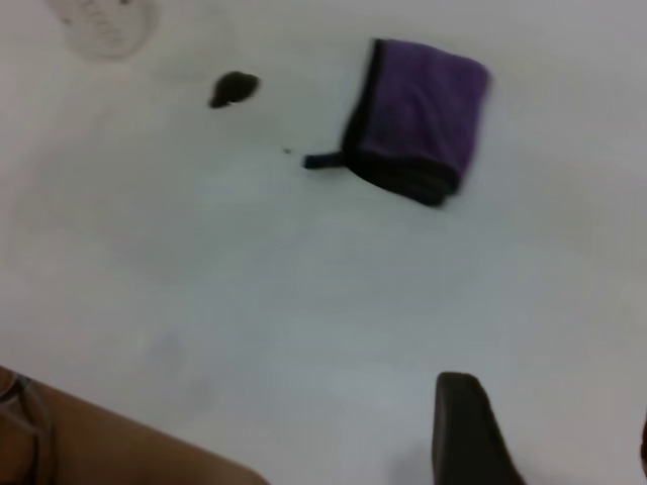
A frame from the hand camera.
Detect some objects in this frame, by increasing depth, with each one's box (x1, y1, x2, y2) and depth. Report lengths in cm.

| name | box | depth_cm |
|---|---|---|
| purple folded cloth | [304, 39, 489, 206] | 49.4 |
| white cup | [47, 0, 153, 60] | 52.4 |
| small black object | [209, 72, 260, 109] | 54.2 |

